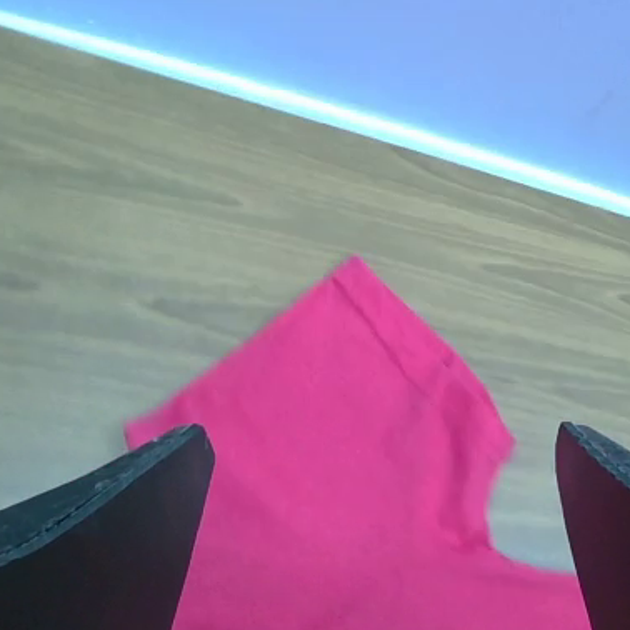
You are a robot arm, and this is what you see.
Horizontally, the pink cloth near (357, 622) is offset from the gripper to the left.
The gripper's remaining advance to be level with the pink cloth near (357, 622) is 2.1cm.
